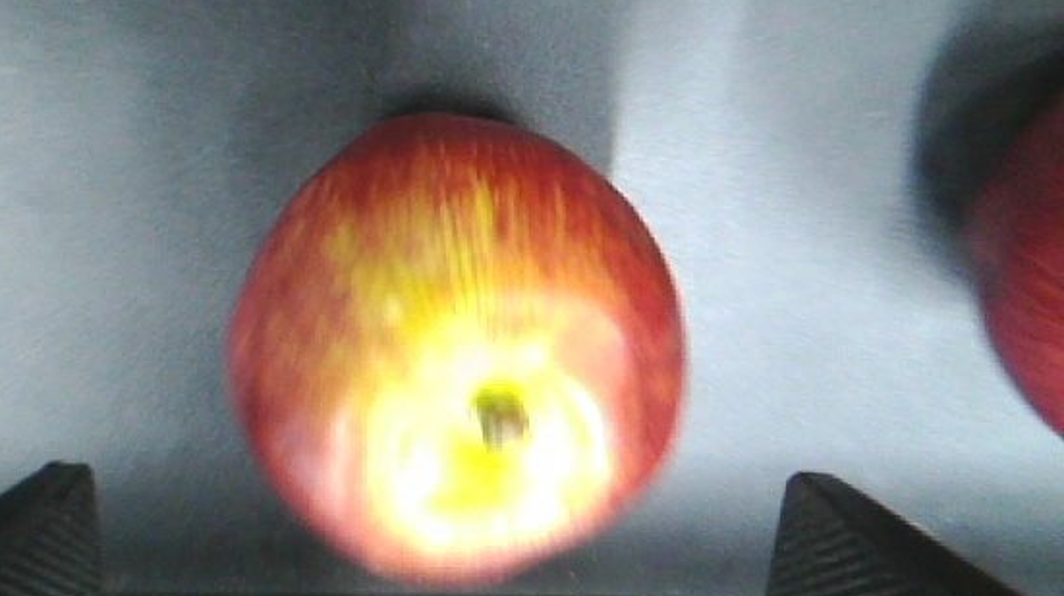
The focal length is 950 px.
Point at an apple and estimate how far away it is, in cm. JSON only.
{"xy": [456, 352], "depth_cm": 12.8}
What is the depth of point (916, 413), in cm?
22.7
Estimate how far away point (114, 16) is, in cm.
18.4
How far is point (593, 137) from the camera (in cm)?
19.5
